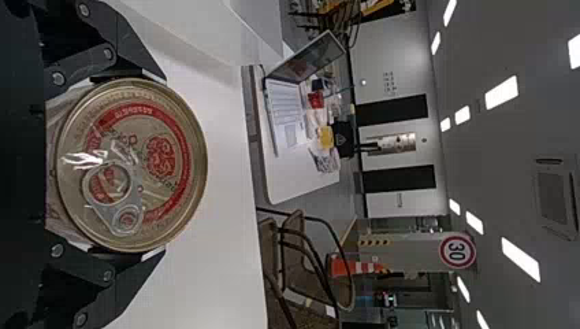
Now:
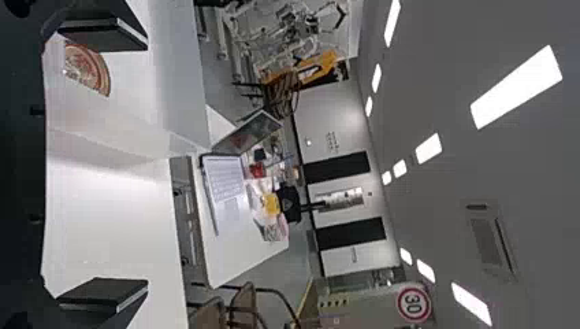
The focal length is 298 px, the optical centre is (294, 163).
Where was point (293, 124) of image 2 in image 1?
[349, 61]
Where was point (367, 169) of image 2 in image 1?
[424, 114]
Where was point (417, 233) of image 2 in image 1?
[472, 184]
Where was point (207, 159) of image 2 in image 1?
[269, 82]
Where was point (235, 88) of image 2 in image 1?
[292, 18]
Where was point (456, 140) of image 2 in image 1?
[537, 84]
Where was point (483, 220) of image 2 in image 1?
[554, 174]
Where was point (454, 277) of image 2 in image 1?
[506, 232]
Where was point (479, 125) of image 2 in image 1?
[573, 65]
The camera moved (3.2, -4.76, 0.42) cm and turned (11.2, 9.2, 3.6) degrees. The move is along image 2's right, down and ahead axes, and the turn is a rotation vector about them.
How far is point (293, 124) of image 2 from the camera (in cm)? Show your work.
Same point in image 1: (349, 61)
Lens distortion: small
Without the rotation = (349, 61) rotated by (-11.2, -9.2, -3.6) degrees = (295, 122)
Disparity in x = 295 - 293 = 2 px, too small to triangulate
Depth by eye ≈ 834.4 cm
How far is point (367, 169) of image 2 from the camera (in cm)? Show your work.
Same point in image 1: (424, 114)
Lens distortion: small
Without the rotation = (424, 114) rotated by (-11.2, -9.2, -3.6) degrees = (368, 168)
Disparity in x = 368 - 367 = 1 px, too small to triangulate
Depth by eye ≈ 782.6 cm
